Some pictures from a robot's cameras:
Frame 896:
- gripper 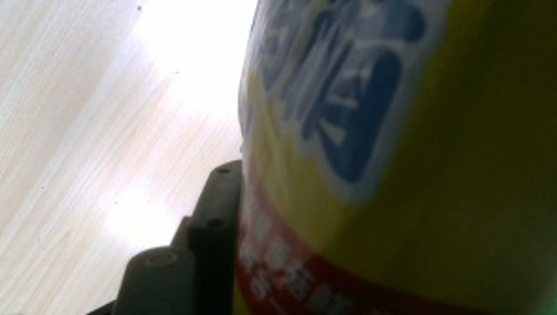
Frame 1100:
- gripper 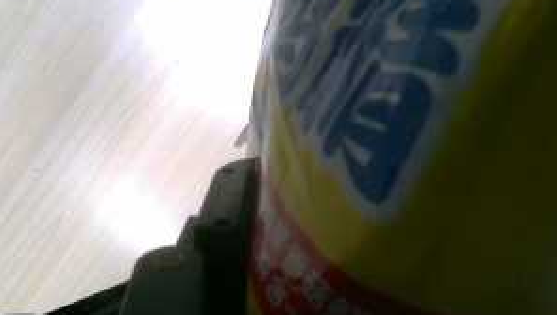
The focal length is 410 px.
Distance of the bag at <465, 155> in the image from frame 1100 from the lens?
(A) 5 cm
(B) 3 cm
A
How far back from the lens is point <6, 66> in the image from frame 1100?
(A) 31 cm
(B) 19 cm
B
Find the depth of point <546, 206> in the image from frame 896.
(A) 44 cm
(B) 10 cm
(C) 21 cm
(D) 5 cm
D
